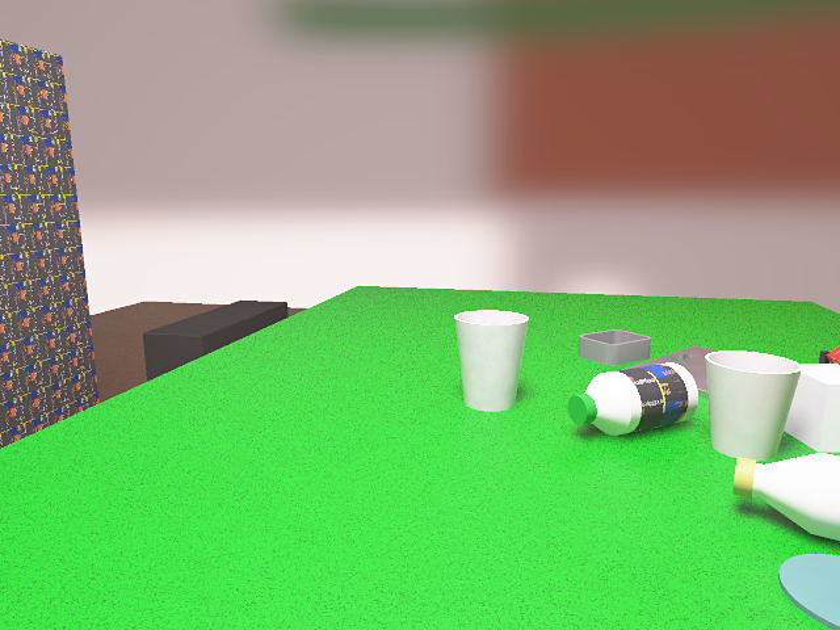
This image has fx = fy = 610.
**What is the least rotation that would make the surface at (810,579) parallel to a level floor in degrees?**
approx. 0°

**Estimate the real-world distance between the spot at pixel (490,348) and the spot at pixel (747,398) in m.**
approx. 0.260 m

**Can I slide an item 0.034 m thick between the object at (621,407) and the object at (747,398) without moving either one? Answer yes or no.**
no

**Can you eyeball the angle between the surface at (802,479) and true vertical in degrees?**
approx. 35°

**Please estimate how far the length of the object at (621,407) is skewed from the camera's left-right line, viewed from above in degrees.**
approx. 25°

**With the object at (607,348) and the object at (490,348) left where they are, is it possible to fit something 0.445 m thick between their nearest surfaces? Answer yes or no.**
no

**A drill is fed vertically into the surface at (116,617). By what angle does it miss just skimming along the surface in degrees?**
approx. 90°

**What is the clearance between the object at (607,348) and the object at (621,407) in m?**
approx. 0.194 m

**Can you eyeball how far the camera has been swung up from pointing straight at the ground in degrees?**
approx. 79°

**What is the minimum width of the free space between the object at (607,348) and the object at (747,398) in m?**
approx. 0.267 m

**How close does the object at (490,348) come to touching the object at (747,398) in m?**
approx. 0.190 m

